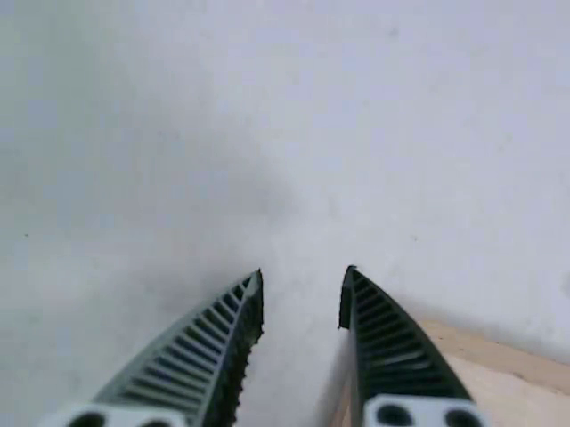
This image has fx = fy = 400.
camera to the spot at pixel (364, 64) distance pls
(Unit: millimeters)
165 mm
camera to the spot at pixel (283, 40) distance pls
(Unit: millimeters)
161 mm
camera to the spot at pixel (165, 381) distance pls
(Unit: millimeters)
85 mm
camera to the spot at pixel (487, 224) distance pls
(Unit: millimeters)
171 mm
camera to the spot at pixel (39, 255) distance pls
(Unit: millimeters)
147 mm
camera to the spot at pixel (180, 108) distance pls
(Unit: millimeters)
155 mm
